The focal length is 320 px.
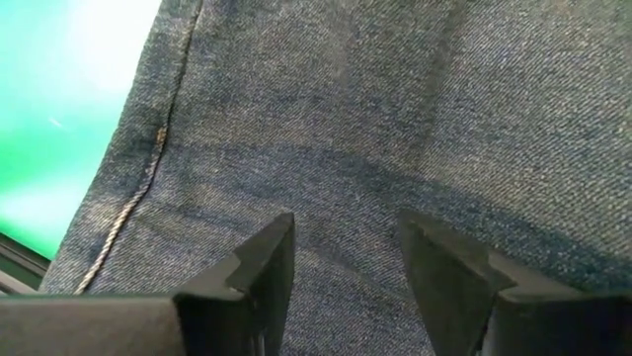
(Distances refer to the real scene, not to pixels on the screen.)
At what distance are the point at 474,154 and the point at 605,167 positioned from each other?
35 mm

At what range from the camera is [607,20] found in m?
0.10

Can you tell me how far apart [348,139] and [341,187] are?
17mm

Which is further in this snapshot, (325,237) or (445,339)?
(325,237)

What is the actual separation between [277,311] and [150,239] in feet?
0.26

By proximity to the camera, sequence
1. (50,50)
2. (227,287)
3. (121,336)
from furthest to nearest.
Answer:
(50,50) > (227,287) > (121,336)

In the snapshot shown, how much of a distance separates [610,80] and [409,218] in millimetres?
71

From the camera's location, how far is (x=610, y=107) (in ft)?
0.30

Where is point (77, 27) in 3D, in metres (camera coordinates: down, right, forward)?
(-0.069, -0.109, 0.146)

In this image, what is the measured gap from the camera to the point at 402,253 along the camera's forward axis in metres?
0.11

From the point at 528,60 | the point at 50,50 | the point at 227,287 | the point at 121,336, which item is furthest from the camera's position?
the point at 50,50

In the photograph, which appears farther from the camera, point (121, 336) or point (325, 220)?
point (325, 220)

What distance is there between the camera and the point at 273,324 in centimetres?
7.5

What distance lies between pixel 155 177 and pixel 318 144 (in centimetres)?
7.3

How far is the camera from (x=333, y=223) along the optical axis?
0.12 metres

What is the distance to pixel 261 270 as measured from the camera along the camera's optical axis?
66mm

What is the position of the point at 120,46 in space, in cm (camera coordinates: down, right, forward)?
(-5.9, -8.7, 14.3)

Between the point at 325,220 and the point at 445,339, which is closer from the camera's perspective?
the point at 445,339

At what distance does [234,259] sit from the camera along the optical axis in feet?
0.23

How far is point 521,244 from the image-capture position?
0.314 feet

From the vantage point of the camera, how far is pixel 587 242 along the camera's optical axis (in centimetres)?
9.1

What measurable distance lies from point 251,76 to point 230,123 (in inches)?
0.79

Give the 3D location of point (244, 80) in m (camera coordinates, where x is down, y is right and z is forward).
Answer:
(-0.039, -0.028, 0.127)
